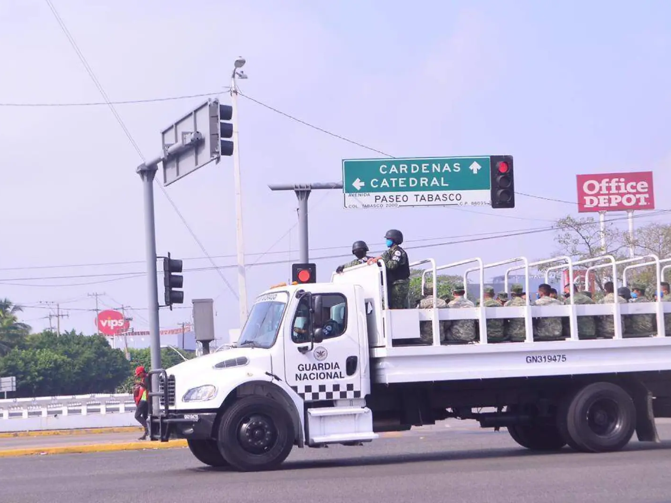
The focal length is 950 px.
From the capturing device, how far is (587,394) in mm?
13507

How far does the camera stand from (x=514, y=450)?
48.7 ft

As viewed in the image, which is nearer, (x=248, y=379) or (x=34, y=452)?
(x=248, y=379)

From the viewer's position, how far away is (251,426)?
12.4 m

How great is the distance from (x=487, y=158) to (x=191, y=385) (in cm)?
986

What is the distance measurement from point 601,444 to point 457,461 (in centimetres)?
212

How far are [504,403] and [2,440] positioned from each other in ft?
59.0

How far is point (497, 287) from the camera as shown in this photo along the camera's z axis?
161 ft

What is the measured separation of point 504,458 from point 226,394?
4.12 metres

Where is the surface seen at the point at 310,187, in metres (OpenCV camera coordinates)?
(-0.53, -1.37, 20.58)

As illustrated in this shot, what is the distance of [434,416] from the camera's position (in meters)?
13.6

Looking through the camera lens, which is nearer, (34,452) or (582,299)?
(582,299)

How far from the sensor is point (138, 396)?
868 inches

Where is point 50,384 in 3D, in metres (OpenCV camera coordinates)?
(-23.27, 10.89, 79.06)

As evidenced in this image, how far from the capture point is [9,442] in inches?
984

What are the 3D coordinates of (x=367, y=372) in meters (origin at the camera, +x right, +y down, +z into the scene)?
(0.44, 1.66, 13.07)

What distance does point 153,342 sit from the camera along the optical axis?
1881 centimetres

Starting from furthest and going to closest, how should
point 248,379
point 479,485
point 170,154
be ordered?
point 170,154
point 248,379
point 479,485

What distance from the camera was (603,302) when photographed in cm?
1409

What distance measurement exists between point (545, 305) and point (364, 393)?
2.93 metres

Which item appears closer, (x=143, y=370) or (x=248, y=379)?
(x=248, y=379)

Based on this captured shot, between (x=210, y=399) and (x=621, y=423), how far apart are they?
590cm

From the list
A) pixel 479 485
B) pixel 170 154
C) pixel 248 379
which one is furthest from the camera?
pixel 170 154
